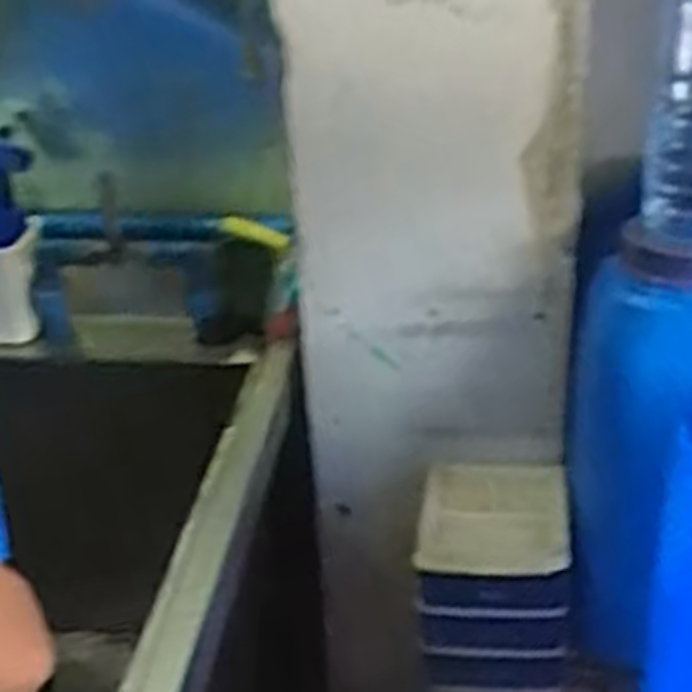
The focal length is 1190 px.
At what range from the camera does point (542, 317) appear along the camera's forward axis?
1.080 m

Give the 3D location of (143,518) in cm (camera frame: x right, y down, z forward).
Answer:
(-22.4, 19.2, 134.7)

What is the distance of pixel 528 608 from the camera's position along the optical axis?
1.050m

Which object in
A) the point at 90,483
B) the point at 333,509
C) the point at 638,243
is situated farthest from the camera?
the point at 90,483

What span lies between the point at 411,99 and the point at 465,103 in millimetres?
46

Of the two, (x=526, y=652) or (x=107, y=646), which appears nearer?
(x=526, y=652)

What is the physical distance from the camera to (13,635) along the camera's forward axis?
0.673 meters

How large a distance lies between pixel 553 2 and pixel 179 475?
0.655m

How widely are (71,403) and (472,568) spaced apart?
0.507 meters

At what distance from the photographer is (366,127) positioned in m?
1.030

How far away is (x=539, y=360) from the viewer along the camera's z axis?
3.637 feet

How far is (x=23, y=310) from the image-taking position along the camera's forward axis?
50.13 inches

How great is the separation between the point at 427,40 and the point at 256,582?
1.874 feet

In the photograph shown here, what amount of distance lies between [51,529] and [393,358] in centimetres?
48.8

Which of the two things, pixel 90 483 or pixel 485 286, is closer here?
pixel 485 286

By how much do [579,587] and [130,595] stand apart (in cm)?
57.9

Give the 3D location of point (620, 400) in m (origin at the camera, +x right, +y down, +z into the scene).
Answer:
(0.229, 0.045, 0.980)

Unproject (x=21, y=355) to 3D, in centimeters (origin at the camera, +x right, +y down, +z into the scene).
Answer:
(-33.7, 1.1, 128.7)

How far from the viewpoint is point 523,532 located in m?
1.047

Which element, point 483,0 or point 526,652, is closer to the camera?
point 483,0

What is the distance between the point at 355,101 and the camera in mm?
1021

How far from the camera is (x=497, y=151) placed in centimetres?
101.8

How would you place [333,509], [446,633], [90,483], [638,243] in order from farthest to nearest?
[90,483] > [333,509] > [446,633] > [638,243]
